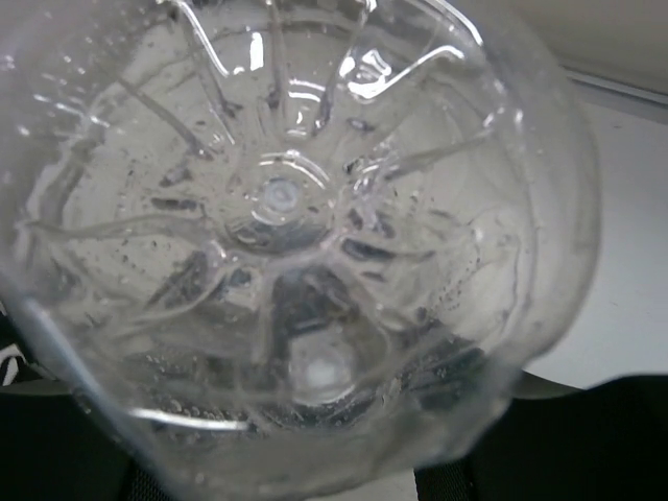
What distance separates the spot at pixel (576, 84) from the camera? 53.7 cm
Between the spot at pixel (60, 435) and the spot at pixel (551, 90), what's closest to the camera? the spot at pixel (60, 435)
What's the z-distance of the spot at pixel (580, 16) from the camera? 47.4 cm
